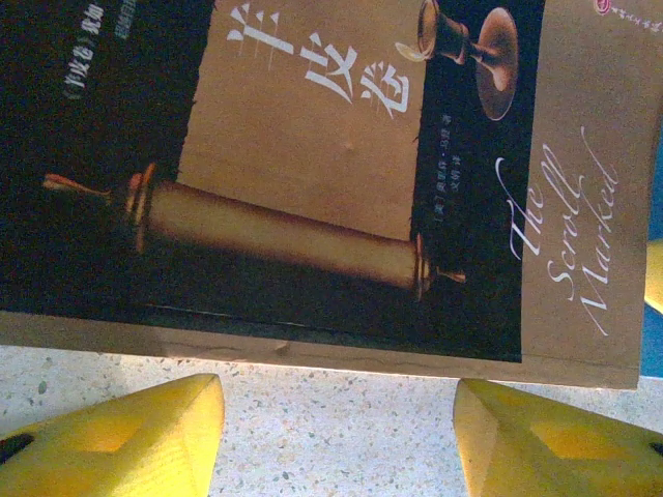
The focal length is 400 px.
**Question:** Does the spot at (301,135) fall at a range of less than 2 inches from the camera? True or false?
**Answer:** false

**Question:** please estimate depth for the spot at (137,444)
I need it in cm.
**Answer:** It's 6.1 centimeters away.

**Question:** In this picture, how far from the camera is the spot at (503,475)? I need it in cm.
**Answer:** Roughly 6.7 centimeters.

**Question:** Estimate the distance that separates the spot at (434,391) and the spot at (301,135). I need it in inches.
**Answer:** Just about 10.0 inches.

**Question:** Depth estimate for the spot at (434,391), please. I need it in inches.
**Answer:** It's roughly 11.6 inches from the lens.

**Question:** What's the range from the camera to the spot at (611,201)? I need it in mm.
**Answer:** Roughly 147 millimeters from the viewpoint.

